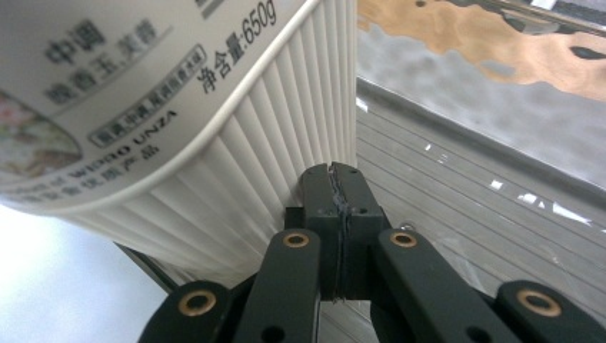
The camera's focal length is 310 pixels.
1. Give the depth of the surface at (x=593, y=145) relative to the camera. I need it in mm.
141
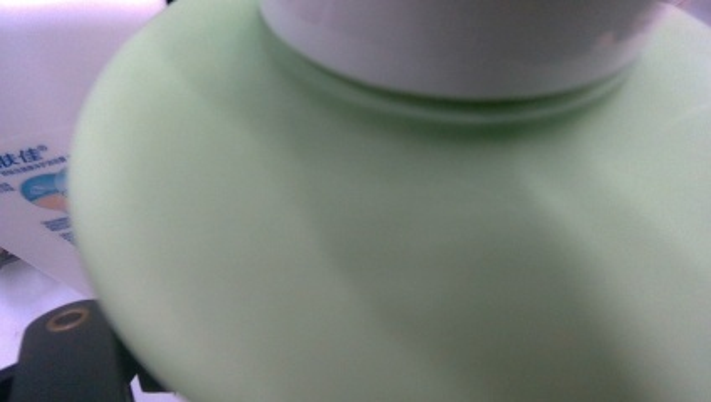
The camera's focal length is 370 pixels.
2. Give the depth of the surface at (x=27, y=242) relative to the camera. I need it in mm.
146
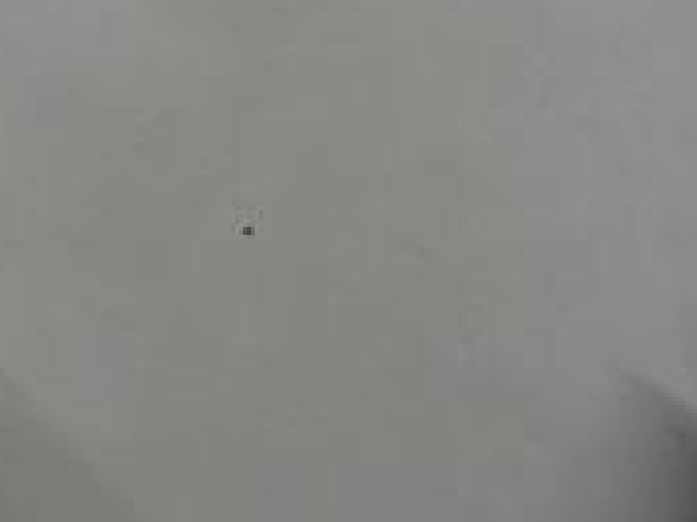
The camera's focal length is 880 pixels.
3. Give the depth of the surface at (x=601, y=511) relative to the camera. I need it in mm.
99
